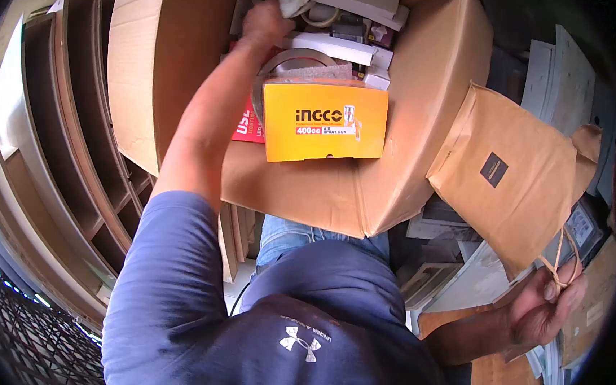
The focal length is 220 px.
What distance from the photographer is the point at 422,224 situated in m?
0.899

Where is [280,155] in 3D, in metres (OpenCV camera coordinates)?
(-0.044, -0.061, 0.356)

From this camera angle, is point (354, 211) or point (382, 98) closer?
point (382, 98)

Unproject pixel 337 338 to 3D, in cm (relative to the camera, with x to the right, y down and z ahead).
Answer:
(3.2, 14.7, 18.8)

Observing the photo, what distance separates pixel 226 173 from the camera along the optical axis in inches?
15.64

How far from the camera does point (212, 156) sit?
0.809 feet

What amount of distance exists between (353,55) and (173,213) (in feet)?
1.334

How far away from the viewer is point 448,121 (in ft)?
0.840

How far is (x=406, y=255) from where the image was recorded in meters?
1.656

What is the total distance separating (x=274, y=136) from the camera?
1.116 feet

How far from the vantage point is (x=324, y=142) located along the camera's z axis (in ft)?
1.190

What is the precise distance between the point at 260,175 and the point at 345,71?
0.276m

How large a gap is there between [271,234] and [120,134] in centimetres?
42.9

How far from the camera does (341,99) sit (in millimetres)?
335

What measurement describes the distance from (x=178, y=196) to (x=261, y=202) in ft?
0.619

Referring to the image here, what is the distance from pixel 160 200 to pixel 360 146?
0.324m

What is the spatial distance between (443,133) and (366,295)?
25.9cm

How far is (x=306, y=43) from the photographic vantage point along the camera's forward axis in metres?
0.387

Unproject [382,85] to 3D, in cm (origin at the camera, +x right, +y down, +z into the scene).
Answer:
(16.9, -23.6, 43.1)
